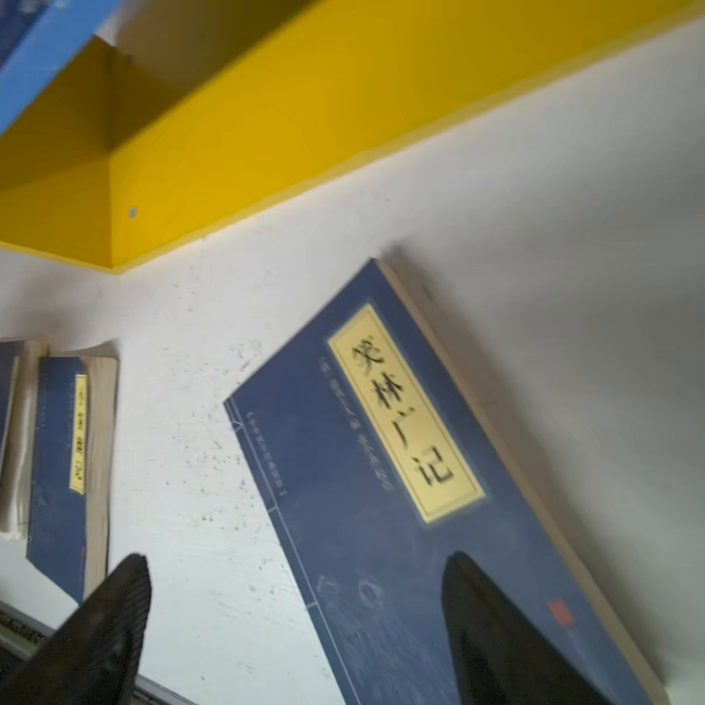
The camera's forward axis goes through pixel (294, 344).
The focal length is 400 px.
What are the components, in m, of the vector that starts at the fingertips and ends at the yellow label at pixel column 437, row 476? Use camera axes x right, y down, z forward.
0.061, 0.001, 0.074
